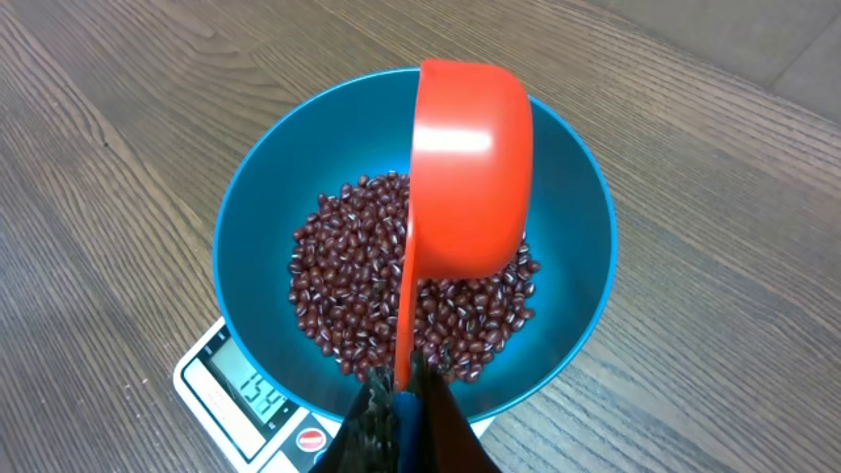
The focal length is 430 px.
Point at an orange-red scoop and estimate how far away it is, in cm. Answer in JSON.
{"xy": [471, 164], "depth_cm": 9.9}
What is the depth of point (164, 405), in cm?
25.0
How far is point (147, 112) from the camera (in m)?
0.356
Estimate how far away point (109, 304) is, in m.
0.281
